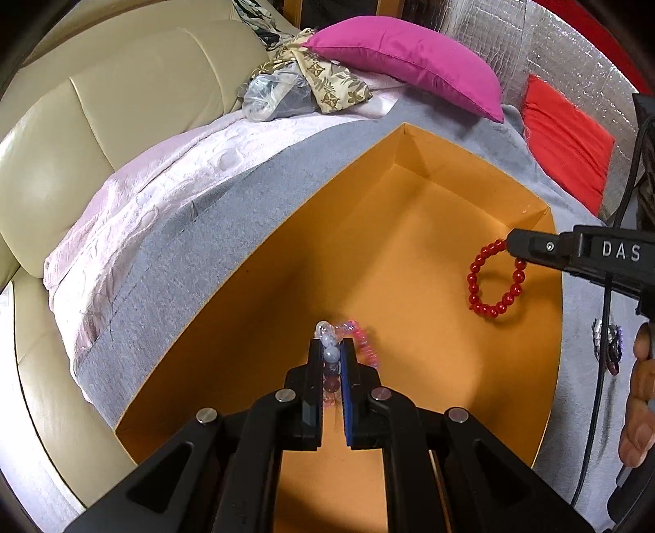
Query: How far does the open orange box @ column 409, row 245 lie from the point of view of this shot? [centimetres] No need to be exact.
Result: About 21 centimetres.
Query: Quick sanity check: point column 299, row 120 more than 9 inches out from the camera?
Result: Yes.
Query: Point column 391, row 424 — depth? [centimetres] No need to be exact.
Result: About 6 centimetres.
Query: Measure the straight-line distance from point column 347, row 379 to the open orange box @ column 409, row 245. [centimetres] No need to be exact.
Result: About 15 centimetres.
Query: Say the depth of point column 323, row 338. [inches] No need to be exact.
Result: About 5 inches.
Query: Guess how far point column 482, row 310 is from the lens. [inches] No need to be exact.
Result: About 7 inches.
